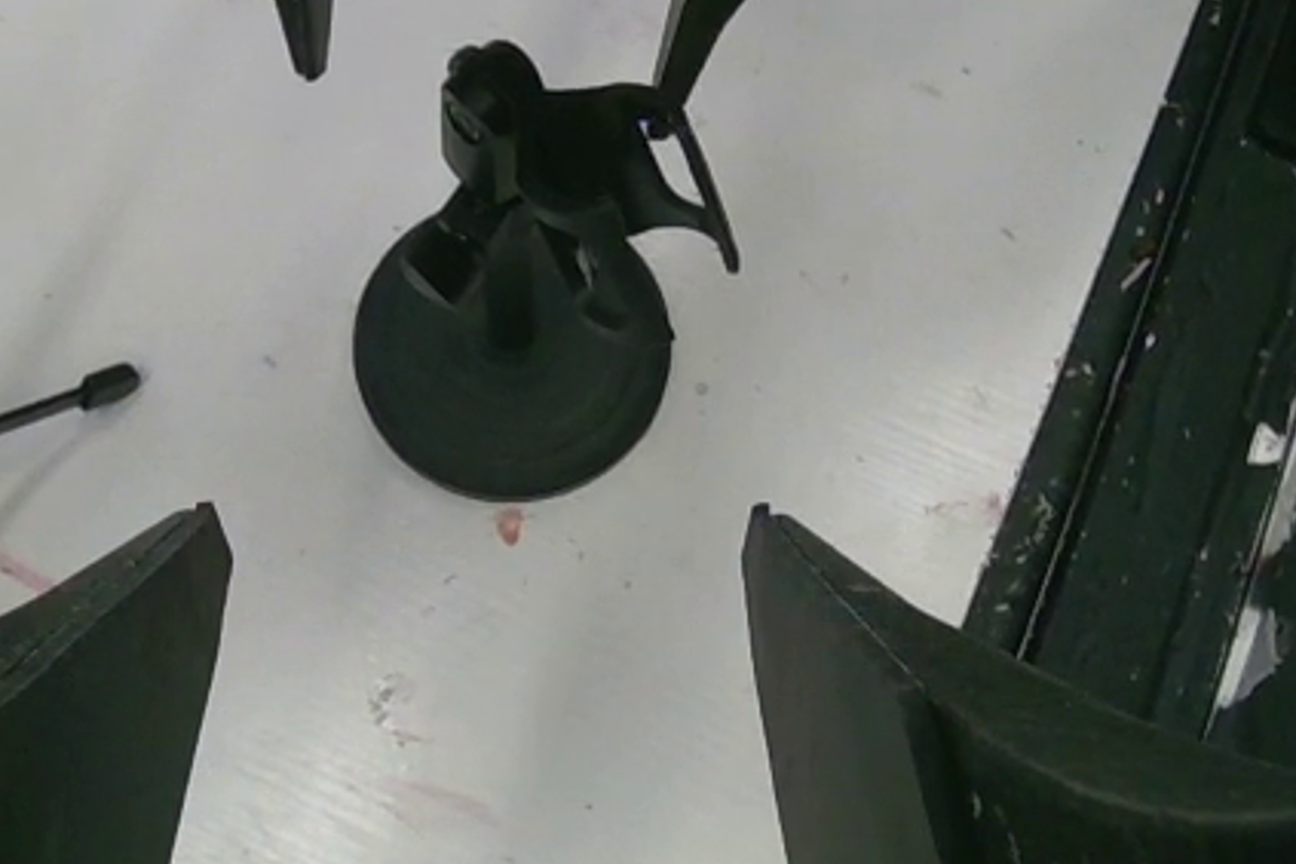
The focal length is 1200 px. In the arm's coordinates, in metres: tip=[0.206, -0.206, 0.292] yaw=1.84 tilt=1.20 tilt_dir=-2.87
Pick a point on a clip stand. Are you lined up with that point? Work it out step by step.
Clip stand: pixel (516, 320)
Where the gripper would land if lowered vertically: (526, 704)
Error right in the picture ≈ -0.003 m
Error up in the picture ≈ 0.133 m
Picture right, in the arm's axes = (cos(yaw), sin(yaw)) = (cos(1.84), sin(1.84)) = (-0.266, 0.964)
Picture up, in the arm's axes = (-sin(yaw), cos(yaw)) = (-0.964, -0.266)
Move = error right × picture right + error up × picture up = -0.003 × (-0.266, 0.964) + 0.133 × (-0.964, -0.266) = (-0.127, -0.038) m
Target = tip + move = (0.206, -0.206) + (-0.127, -0.038) = (0.079, -0.244) m
Length of the move = √((-0.127)² + (-0.038)²) = 0.133 m
Lined up (within 0.02 m)? 0.133 ≥ 0.02, so no
